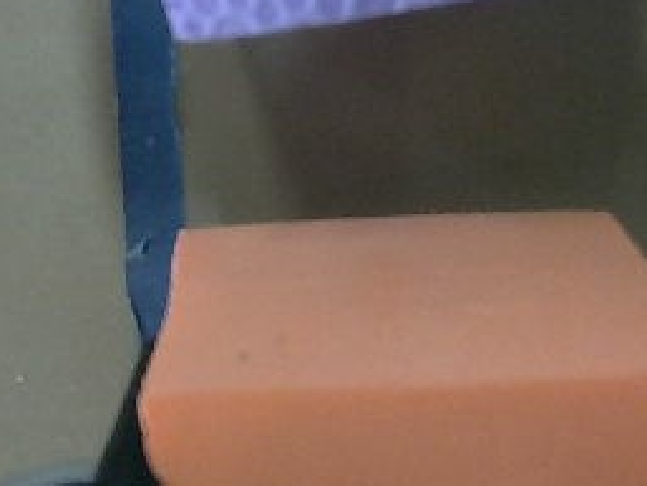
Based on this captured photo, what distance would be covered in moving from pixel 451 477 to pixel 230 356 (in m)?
0.027

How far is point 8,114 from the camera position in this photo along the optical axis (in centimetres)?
18.6

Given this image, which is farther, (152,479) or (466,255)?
(466,255)

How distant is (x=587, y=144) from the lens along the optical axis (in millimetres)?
188

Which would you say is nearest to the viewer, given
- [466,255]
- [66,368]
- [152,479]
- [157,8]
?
[152,479]

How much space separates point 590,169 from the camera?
0.189 m

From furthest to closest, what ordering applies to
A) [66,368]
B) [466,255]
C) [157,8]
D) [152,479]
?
[66,368] > [157,8] > [466,255] > [152,479]

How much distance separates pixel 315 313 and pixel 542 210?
6.5 cm

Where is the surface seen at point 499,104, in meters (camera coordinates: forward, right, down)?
(0.186, 0.028, -0.022)

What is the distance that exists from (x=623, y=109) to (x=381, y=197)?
0.135ft

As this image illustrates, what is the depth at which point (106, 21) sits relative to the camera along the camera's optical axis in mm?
181

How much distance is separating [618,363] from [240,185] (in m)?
0.082

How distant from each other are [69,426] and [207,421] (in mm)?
89

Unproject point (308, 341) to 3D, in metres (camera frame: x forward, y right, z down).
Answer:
(0.133, -0.002, 0.011)

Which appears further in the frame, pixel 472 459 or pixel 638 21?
pixel 638 21

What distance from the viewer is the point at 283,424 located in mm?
124

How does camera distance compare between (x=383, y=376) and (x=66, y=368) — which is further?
(x=66, y=368)

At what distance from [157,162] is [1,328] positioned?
40mm

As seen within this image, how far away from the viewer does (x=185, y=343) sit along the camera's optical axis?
0.133 metres

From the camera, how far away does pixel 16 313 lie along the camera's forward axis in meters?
0.198

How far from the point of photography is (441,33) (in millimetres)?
182

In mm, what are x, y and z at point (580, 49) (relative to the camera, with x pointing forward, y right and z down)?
(182, 40, -30)

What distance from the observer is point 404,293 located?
14.5cm
